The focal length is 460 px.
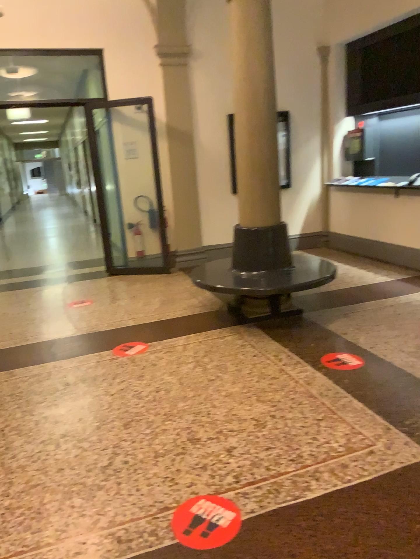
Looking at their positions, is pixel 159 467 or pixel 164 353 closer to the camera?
pixel 159 467

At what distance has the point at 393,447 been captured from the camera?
2291 mm

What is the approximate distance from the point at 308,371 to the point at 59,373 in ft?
5.95

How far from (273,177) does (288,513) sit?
2902 mm

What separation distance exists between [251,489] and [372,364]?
4.91 ft

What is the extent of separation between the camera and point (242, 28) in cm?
383

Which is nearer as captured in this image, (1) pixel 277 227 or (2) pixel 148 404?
(2) pixel 148 404

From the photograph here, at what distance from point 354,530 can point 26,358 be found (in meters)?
2.83

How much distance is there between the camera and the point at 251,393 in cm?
295

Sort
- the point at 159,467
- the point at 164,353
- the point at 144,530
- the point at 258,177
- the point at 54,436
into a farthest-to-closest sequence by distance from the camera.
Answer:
the point at 258,177
the point at 164,353
the point at 54,436
the point at 159,467
the point at 144,530

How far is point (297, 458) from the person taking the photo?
7.49 ft

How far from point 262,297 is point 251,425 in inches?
67.4

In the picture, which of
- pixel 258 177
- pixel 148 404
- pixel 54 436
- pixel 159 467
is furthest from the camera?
pixel 258 177

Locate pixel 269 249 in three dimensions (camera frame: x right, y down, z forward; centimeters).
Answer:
(54, -22, 418)

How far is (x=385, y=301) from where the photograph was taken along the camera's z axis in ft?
14.8

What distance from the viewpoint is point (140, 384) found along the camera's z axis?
10.4 feet

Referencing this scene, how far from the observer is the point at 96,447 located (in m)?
2.47

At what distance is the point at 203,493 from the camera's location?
2.09m

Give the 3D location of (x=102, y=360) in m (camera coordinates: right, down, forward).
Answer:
(-0.83, 0.68, 3.62)

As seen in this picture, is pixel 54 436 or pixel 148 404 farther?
pixel 148 404

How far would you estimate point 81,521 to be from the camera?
1969 mm

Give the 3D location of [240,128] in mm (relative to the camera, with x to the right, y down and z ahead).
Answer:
(274, -1254, 4020)

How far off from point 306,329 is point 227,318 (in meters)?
0.75
